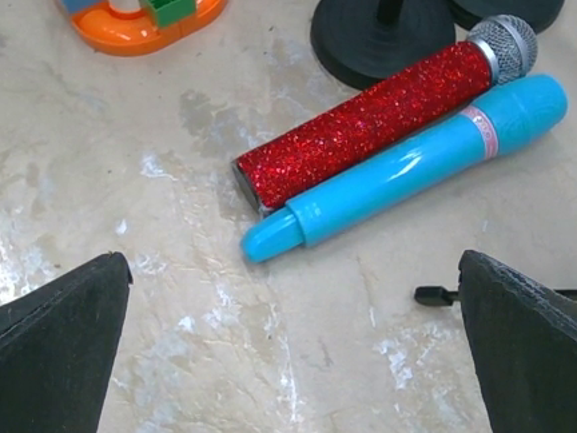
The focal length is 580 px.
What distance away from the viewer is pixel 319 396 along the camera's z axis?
1.105 ft

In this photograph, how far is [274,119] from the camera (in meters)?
0.410

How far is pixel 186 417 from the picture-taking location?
330 mm

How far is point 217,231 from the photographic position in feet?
1.231

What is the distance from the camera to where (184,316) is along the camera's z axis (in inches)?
13.92

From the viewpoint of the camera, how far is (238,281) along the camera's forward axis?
1.189ft

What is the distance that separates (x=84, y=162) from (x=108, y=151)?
0.017 m

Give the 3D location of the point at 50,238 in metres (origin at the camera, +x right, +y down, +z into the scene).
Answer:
(-0.152, 0.014, 0.371)

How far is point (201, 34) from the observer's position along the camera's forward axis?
0.439 meters

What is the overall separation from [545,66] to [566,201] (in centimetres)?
11.4

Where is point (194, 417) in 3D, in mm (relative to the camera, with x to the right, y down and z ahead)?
(-53, 113, 330)

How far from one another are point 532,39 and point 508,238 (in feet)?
0.456

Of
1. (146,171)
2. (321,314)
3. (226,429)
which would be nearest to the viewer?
(226,429)

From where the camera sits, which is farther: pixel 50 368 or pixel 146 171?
pixel 146 171

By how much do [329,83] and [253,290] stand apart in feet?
0.541

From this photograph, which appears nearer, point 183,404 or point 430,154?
point 183,404

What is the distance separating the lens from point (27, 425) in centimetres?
9.4

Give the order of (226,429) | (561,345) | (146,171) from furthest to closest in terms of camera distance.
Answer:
1. (146,171)
2. (226,429)
3. (561,345)

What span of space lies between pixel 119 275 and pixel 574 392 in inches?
3.94

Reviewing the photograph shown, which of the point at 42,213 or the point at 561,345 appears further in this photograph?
the point at 42,213

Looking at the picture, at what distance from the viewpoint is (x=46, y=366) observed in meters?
0.100

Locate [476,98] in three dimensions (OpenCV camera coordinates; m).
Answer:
(0.127, -0.080, 0.387)
